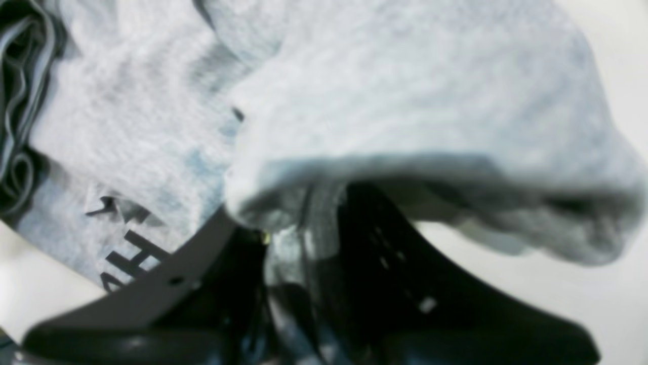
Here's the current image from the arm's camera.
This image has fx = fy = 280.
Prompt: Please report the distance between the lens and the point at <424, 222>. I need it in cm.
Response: 12.0 cm

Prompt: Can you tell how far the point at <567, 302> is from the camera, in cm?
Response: 11.9 cm

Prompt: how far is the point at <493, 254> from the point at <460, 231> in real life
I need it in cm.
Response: 1.8 cm

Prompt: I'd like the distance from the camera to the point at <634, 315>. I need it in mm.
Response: 114 mm

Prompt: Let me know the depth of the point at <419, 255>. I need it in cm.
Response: 6.5 cm

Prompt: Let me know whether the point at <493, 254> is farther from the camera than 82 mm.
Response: Yes

